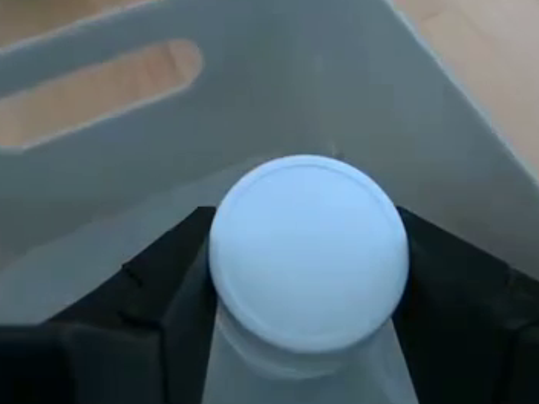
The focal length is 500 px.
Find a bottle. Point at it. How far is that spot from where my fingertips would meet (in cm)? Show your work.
Where the fingertips would meet: pixel (296, 225), depth ~ 10.9 cm
Bottle: pixel (310, 248), depth ~ 8.5 cm
Ahead = object depth - fingertip depth = 8.5 - 10.9 = -2.4 cm
Right of the fingertips ~ 0.0 cm
Down from the fingertips ~ 0.0 cm
Total distance = sqrt(ahead**2 + right**2 + down**2) = sqrt((-2.4)**2 + 0.0**2 + 0.0**2) = 2.4 cm
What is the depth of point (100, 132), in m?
0.14
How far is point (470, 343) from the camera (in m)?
0.07
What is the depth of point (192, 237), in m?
0.09
